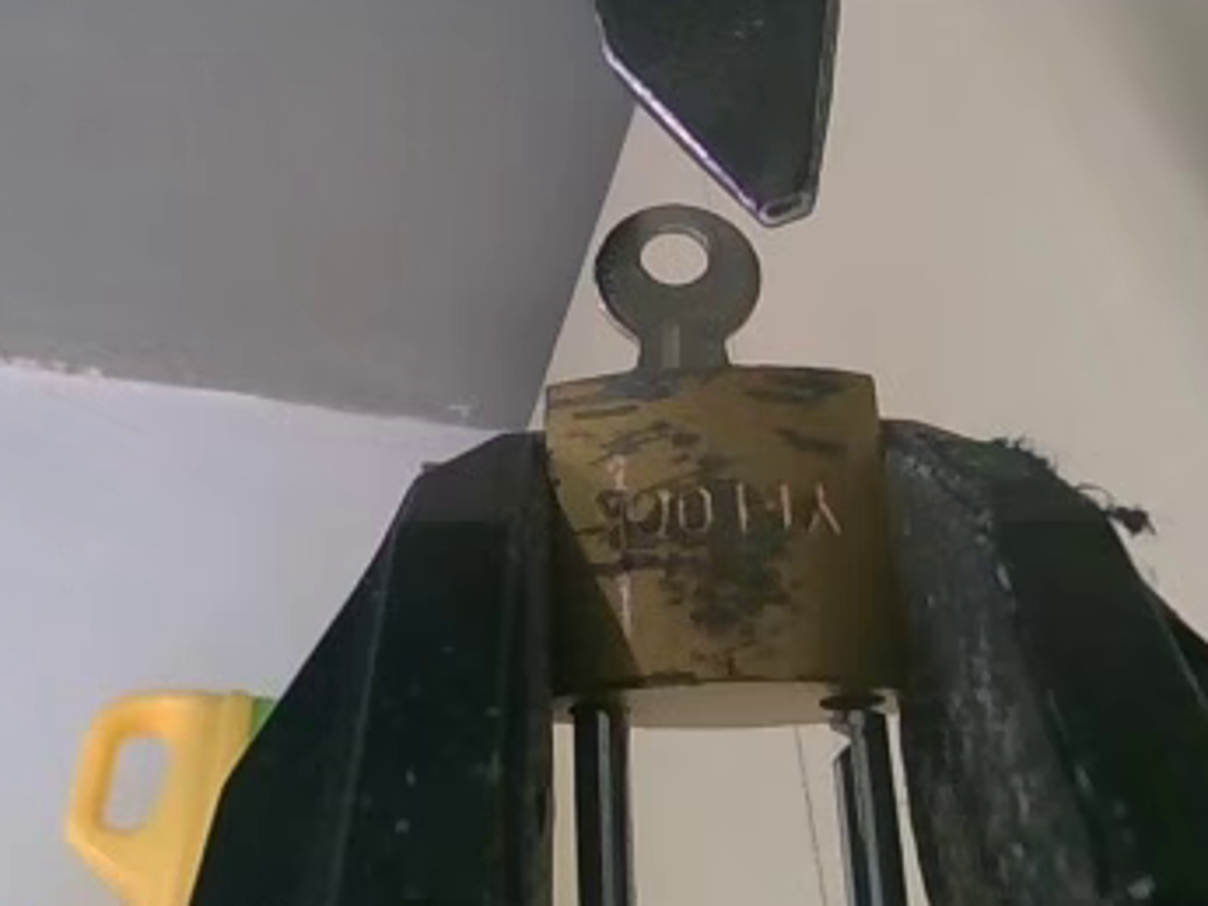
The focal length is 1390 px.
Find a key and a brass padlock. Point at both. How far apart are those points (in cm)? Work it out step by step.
Key: at (677, 295), depth ≈ 10.9 cm
Brass padlock: at (712, 522), depth ≈ 9.1 cm
Difference across the image ≈ 1.6 cm
Depth difference = 10.9 - 9.1 = 1.8 cm
Total distance = √(difference across the image² + depth difference²) = √(1.6² + 1.8²) = 2.4 cm
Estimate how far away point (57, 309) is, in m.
0.80
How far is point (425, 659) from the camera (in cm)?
7.0
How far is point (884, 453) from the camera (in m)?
0.10
